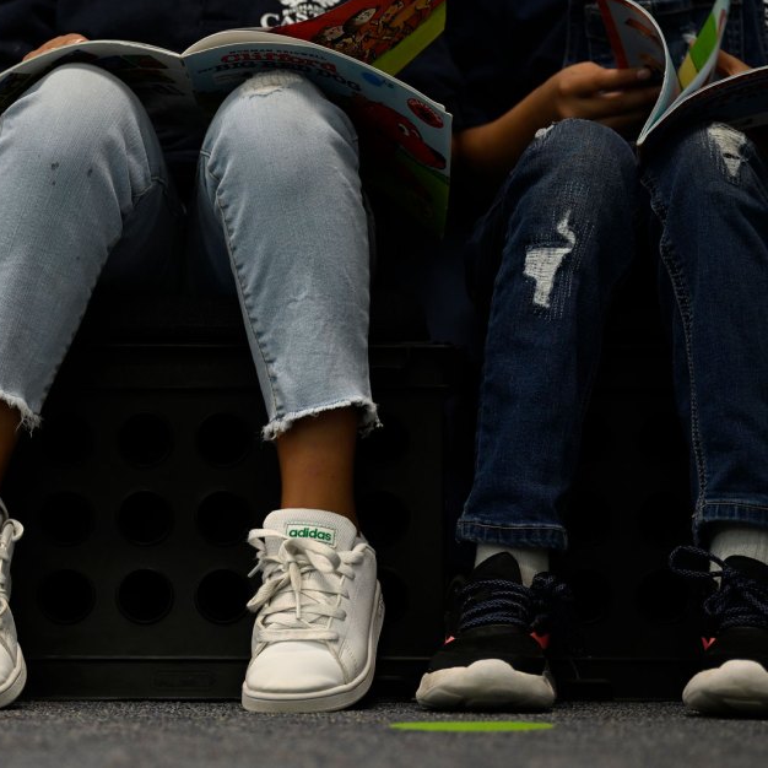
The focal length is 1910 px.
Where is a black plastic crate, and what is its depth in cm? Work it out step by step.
Location: (195, 506)
Edge pixels: (19, 547), (441, 453)
Span in pixels = sqrt((441 - 19)^2 + (547 - 453)^2) = 432 px
Physical span: about 30.1 cm
Distance = focal length * physical span / span in pixels = 1910 * 30.1 / 432 = 133.1 cm
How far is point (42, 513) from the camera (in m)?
1.34
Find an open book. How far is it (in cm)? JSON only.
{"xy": [242, 54], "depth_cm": 129.6}
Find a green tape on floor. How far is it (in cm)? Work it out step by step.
Location: (471, 726)
Edge pixels: (389, 725), (553, 725)
Span in pixels = 553 - 389 = 164 px
Physical span: about 9.5 cm
Distance = focal length * physical span / span in pixels = 1910 * 9.5 / 164 = 110.6 cm
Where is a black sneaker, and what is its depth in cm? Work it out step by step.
Location: (495, 643)
Edge pixels: (466, 708), (518, 564)
Span in pixels = sqrt((518 - 466)^2 + (708 - 564)^2) = 153 px
Physical span: about 9.5 cm
Distance = focal length * physical span / span in pixels = 1910 * 9.5 / 153 = 118.6 cm
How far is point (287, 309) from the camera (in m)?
1.25
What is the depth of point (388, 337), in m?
1.34
